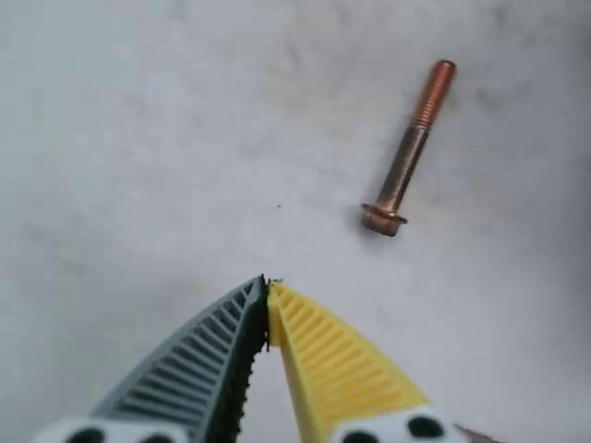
> How far is pixel (352, 352) from pixel (326, 166)? Measure in m. Answer in JSON.
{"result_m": 0.114}
> How far is pixel (33, 276) from pixel (72, 231)? Measure in m. Answer in JSON.
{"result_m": 0.033}
> How far is pixel (369, 285) from pixel (71, 218)? Measure in m. Answer in JSON.
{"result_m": 0.157}
> the depth at pixel (33, 276)? Measure in m. Answer in JSON.
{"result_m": 0.222}
> am i right that pixel (326, 166) is further from camera than pixel (352, 352)
Answer in JSON.
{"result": true}
> From this vantage point, how far off is pixel (552, 402)? Measure in m. Answer in JSON.
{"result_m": 0.179}
> What's the range from the camera to pixel (71, 218)? Measure in m. Answer in JSON.
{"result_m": 0.219}
> What distance is pixel (72, 231) from the camera at? Measure in m. Answer in JSON.
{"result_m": 0.219}
